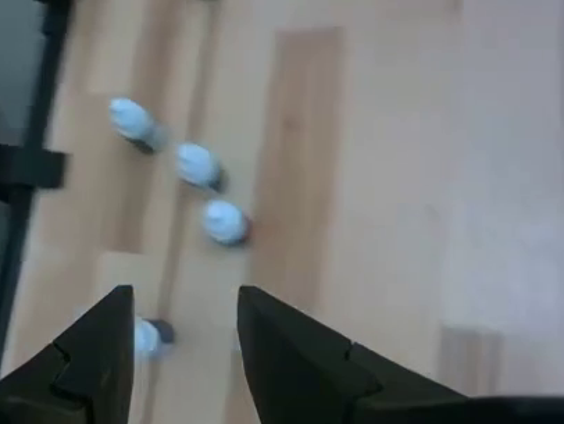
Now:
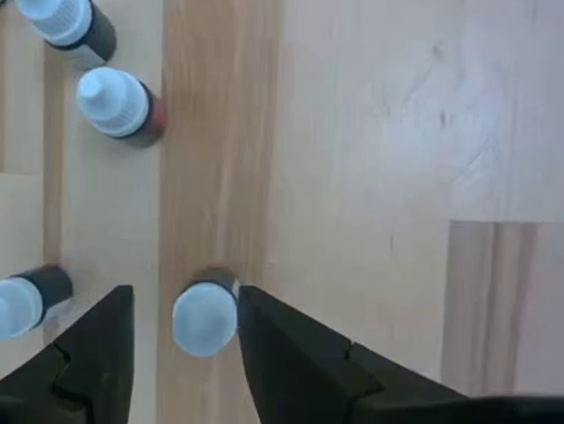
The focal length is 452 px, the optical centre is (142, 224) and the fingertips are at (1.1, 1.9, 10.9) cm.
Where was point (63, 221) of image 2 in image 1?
[174, 291]
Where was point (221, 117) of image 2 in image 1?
[291, 236]
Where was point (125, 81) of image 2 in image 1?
[233, 210]
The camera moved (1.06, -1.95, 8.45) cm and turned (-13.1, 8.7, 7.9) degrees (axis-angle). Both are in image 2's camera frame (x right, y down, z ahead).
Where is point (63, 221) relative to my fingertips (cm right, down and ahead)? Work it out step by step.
Match in image 1: (174, 291)
Lens distortion: small
Without the rotation = (174, 291) rotated by (13.1, -8.7, -7.9) degrees = (107, 187)
Shift in x = 107 - 63 = 44 px
Pixels from centre = 107 - 142 = -35 px
Depth = (focal length * move right - pixels from centre * move ahead) / shift = (452 * 1.06 - (-35) * 8.45) / 44 = (479.12 - (-295.75)) / 44 = 774.87 / 44 = 17.6 cm
Right of the camera = (x - centre x) * depth / focal length = (63 - 142) * 17.6 / 452 = -3.1 cm
Down from the camera = (y - centre y) * depth / focal length = (221 - 224) * 17.6 / 452 = -0.1 cm
Offset = (right, down, depth) - fingertips = (-3.1, -0.1, 17.6) - (1.1, 1.9, 10.9) = (-4.2, -2.0, 6.7) cm
Between the fingers? no
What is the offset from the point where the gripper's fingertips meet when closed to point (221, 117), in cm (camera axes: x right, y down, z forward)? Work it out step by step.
Match in image 1: (291, 236)
Lens distortion: small
Without the rotation = (291, 236) rotated by (13.1, -8.7, -7.9) degrees = (214, 117)
Shift in x = 214 - 221 = -7 px, too small to triangulate
Depth: about 15.0 cm
Right of the camera = (x - centre x) * depth / focal length = (221 - 142) * 15.0 / 452 = 2.6 cm
Down from the camera = (y - centre y) * depth / focal length = (117 - 224) * 15.0 / 452 = -3.6 cm
Offset = (right, down, depth) - fingertips = (2.6, -3.6, 15.0) - (1.1, 1.9, 10.9) = (1.5, -5.5, 4.1) cm
Between the fingers? no
